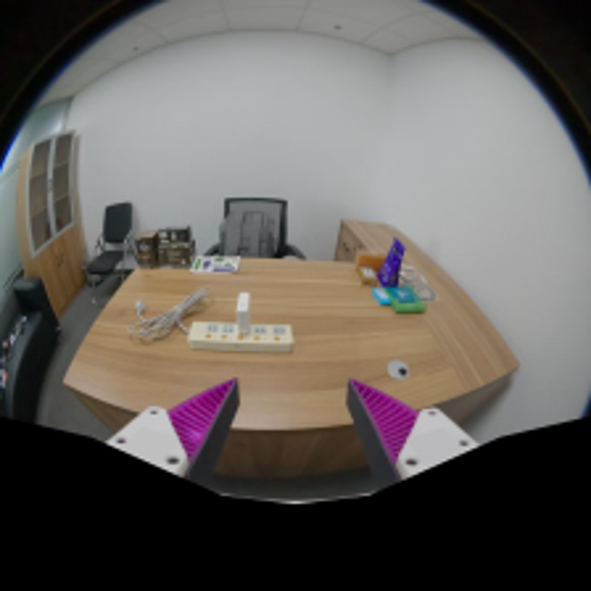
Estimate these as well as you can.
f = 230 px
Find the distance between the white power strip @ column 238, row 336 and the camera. 55.4 centimetres
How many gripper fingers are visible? Two fingers.
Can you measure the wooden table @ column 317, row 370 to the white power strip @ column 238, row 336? 21.1 centimetres
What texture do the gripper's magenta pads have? The magenta pads have a ribbed texture of parallel ridges.
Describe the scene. A gripper faces a wooden desk in a small office with plain white walls. On the desk are a power strip with something white standing in it, a bundled pale cable, and some colourful packages on the right. Behind it are black chairs, and a tall cabinet with glass doors stands on the left.
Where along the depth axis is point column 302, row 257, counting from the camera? 135.9 centimetres
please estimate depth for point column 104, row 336 49.6 centimetres
